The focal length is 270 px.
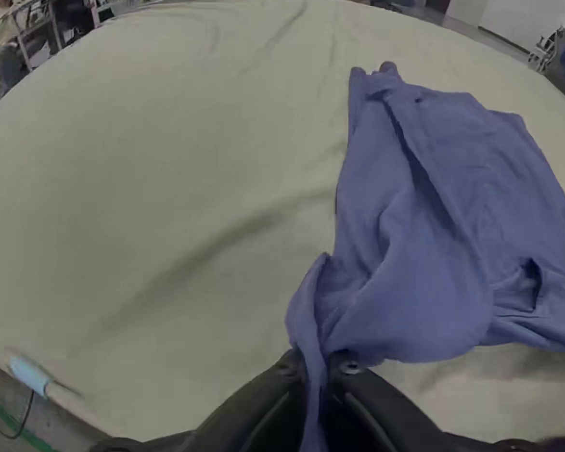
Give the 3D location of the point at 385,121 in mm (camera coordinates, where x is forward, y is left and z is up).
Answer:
(313, -127, 133)

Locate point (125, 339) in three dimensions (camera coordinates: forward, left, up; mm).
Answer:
(172, 118, -82)

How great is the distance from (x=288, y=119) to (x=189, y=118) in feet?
0.400

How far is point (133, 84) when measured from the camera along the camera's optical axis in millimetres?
377

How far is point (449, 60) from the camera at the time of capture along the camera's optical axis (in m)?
0.538

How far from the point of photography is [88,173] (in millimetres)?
262

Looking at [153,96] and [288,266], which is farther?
[153,96]

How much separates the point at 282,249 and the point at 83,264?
0.586 ft

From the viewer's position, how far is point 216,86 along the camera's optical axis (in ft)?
1.183

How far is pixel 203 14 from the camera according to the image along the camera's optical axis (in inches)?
24.99

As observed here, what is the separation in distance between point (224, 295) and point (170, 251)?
59 mm

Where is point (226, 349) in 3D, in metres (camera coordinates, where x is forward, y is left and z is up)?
(0.173, 0.039, -0.084)

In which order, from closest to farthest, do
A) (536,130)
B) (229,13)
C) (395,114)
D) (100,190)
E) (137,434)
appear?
(137,434), (100,190), (395,114), (536,130), (229,13)

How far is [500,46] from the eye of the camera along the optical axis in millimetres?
3687

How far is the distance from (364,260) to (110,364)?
20.5cm

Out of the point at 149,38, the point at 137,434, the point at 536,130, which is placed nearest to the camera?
the point at 137,434

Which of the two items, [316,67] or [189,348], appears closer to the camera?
[189,348]

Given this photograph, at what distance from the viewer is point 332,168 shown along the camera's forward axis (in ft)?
0.882

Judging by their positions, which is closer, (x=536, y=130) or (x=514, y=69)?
(x=536, y=130)

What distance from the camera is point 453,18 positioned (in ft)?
14.496

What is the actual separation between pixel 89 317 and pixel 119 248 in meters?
0.064

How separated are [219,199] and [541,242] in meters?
0.328

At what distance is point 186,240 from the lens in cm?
21.8
